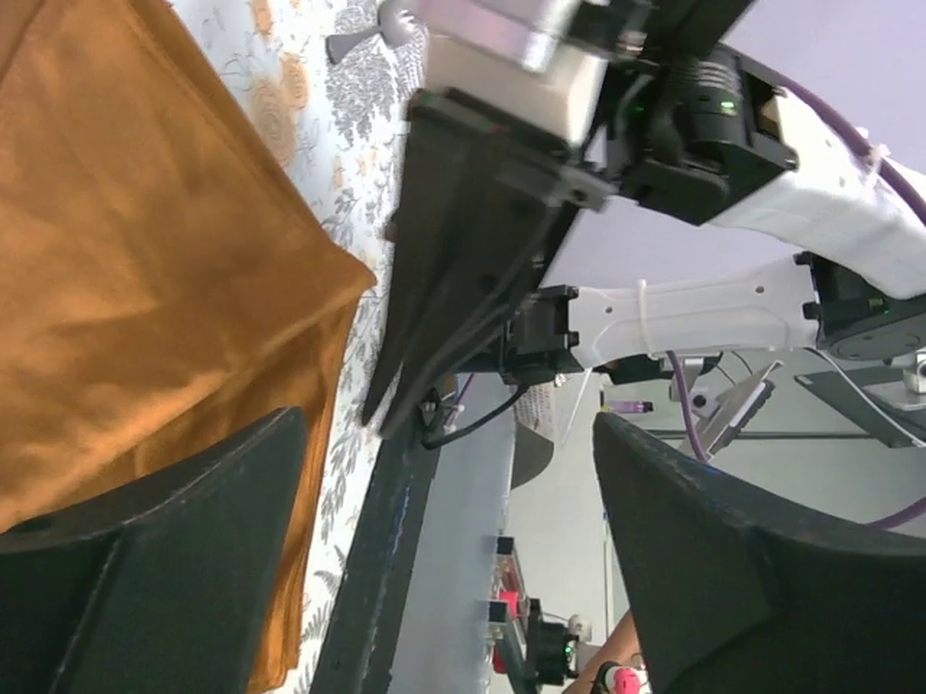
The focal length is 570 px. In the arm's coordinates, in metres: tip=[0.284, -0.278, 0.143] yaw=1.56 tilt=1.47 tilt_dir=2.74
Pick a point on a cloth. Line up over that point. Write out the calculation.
Cloth: at (178, 292)
Spot straight below the gripper: (113, 432)
Error right in the image: about 0.031 m
Error up in the image: about 0.060 m
Image right, in the arm's axes = (cos(yaw), sin(yaw)) = (cos(1.56), sin(1.56)) = (0.011, 1.000)
Image up, in the arm's axes = (-sin(yaw), cos(yaw)) = (-1.000, 0.011)
Move = error right * image right + error up * image up = 0.031 * (0.011, 1.000) + 0.060 * (-1.000, 0.011) = (-0.060, 0.032) m
Target = tip + move = (0.284, -0.278) + (-0.060, 0.032) = (0.224, -0.246) m
Length of the move = sqrt((-0.060)^2 + 0.032^2) = 0.068 m
Lined up before moving (within 0.02 m)? 0.068 >= 0.02, so no
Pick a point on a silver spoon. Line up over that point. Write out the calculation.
Silver spoon: at (397, 25)
Spot straight below the gripper: (113, 432)
Error right in the image: about 0.207 m
Error up in the image: about 0.371 m
Image right, in the arm's axes = (cos(yaw), sin(yaw)) = (cos(1.56), sin(1.56)) = (0.011, 1.000)
Image up, in the arm's axes = (-sin(yaw), cos(yaw)) = (-1.000, 0.011)
Move = error right * image right + error up * image up = 0.207 * (0.011, 1.000) + 0.371 * (-1.000, 0.011) = (-0.369, 0.211) m
Target = tip + move = (0.284, -0.278) + (-0.369, 0.211) = (-0.085, -0.067) m
Length of the move = sqrt((-0.369)^2 + 0.211^2) = 0.425 m
Lined up before moving (within 0.02 m)? 0.425 >= 0.02, so no
